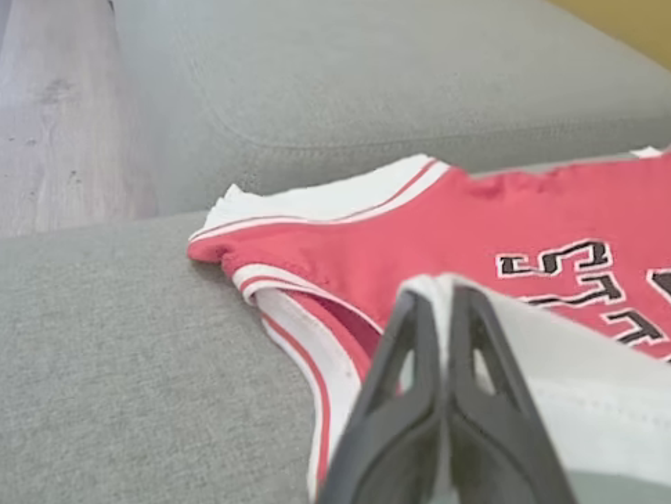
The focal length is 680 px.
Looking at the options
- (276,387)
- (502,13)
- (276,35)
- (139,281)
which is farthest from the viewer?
(502,13)

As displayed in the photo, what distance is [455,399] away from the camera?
0.078m

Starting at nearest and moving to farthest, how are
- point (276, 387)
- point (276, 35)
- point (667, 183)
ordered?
point (276, 387), point (667, 183), point (276, 35)

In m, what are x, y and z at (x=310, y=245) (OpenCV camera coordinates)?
(-0.011, -0.003, 0.331)

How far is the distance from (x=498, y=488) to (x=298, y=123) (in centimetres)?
51.9

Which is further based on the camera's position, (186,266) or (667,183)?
(667,183)

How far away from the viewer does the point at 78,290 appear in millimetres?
323

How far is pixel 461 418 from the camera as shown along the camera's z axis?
0.077 metres

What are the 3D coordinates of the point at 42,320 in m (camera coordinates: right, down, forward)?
(-0.121, 0.029, 0.304)

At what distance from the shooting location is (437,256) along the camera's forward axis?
13.06 inches

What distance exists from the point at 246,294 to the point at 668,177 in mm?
297

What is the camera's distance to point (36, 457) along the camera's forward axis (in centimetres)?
23.9

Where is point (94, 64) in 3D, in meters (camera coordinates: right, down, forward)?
(-0.516, -0.409, 1.564)

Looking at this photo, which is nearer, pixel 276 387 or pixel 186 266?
pixel 276 387

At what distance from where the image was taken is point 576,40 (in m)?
0.755

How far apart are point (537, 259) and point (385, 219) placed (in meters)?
0.085

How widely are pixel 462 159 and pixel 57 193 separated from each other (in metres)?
0.752

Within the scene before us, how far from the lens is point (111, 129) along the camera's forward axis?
130.2 centimetres

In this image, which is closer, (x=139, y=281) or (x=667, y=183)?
(x=139, y=281)

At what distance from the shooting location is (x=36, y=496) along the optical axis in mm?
226

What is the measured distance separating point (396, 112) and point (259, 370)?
1.203ft

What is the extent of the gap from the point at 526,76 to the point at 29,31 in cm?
146.5

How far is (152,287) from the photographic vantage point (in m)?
0.323
